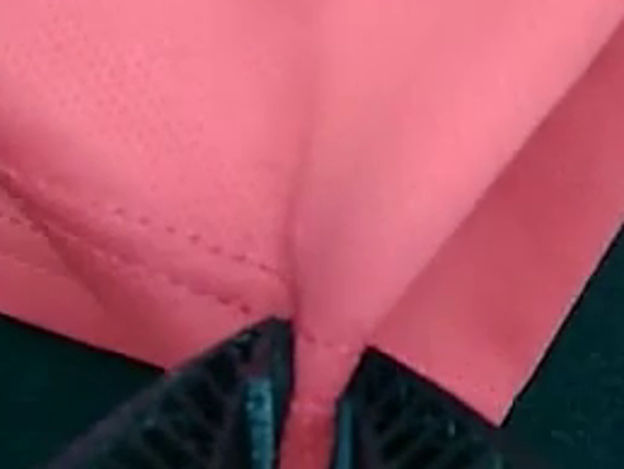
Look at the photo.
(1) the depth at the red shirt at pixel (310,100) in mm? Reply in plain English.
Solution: The camera is 148 millimeters from the red shirt at pixel (310,100).
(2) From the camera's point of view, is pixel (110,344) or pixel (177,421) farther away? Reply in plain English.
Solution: I'd go with pixel (110,344).
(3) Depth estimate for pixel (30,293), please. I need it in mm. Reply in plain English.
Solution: Estimated at 170 millimeters.
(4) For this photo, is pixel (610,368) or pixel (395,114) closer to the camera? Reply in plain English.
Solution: Pixel (395,114), I think.
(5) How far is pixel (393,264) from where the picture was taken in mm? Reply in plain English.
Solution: Somewhere near 141 millimeters.
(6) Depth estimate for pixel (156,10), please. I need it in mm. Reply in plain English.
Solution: It's about 148 millimeters away.
